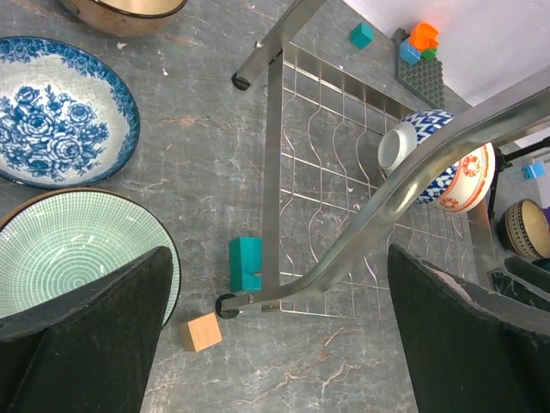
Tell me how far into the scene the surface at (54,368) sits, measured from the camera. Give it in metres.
0.073m.
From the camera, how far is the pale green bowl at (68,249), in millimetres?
265mm.
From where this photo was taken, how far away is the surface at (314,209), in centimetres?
45.0cm.
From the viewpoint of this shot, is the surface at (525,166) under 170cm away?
Yes.
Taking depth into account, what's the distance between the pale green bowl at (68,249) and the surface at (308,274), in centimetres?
17.1cm.
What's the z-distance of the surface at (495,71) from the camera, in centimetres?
73.7cm.
